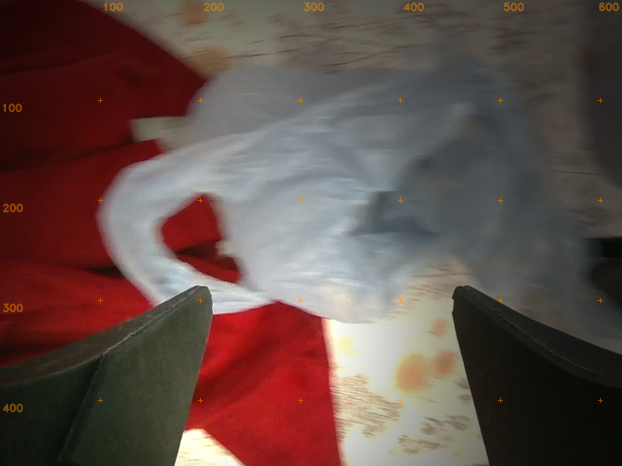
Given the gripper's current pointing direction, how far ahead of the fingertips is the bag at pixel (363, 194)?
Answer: 8.5cm
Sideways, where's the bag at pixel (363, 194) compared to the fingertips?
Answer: Right 1.5cm
